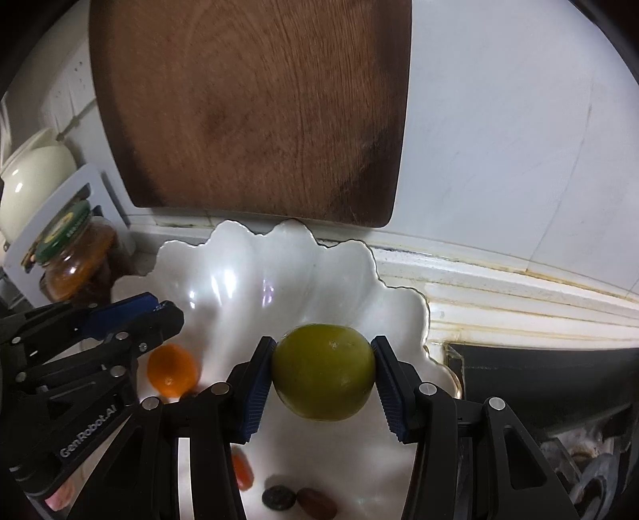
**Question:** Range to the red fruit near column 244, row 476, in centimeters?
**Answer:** 12

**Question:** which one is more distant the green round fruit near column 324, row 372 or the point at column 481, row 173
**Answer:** point at column 481, row 173

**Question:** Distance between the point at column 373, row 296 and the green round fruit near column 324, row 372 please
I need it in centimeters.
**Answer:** 10

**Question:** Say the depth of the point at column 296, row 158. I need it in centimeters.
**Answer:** 14

